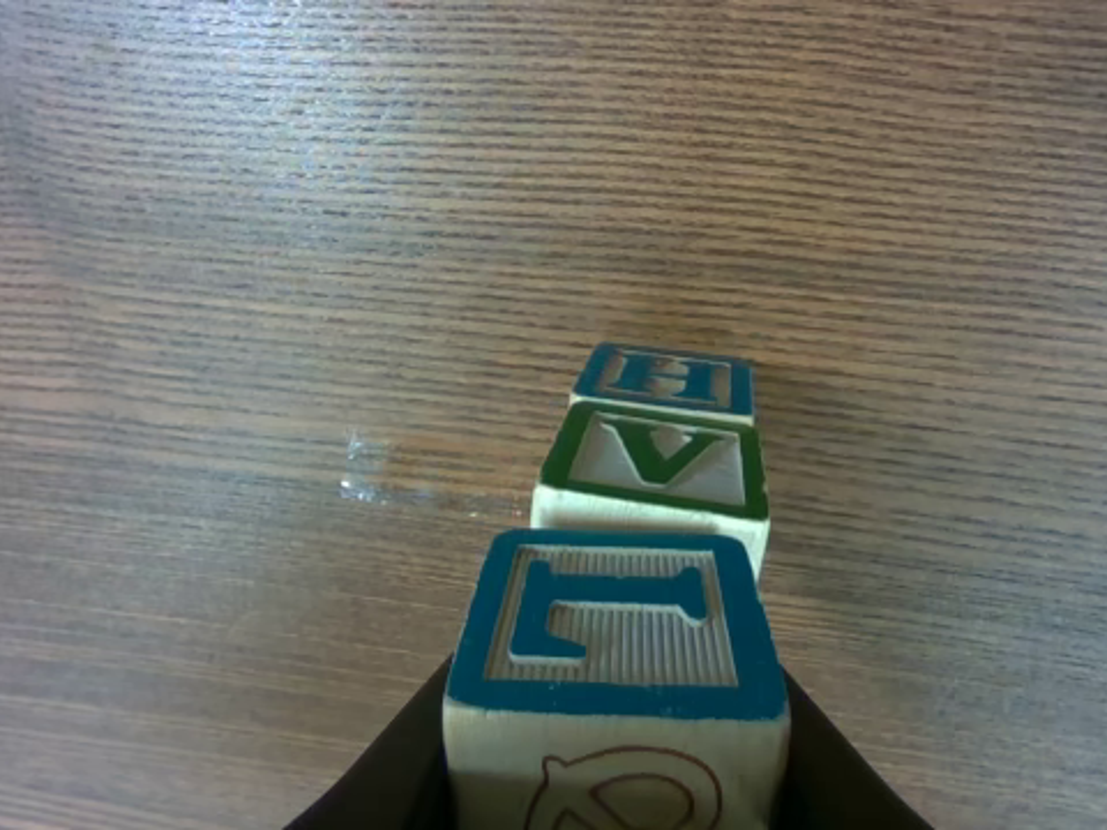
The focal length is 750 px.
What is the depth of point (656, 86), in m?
0.129
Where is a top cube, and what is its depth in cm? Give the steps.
Location: (656, 379)
Edges: (585, 371), (752, 392)
Size in pixels = √((752 - 585)² + (392 - 371)²) = 168 px
Physical size ≈ 2.8 cm
Depth = focal length · physical size / size in pixels = 750 · 2.8 / 168 = 12.5 cm
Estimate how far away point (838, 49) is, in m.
0.124
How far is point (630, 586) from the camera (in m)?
0.079
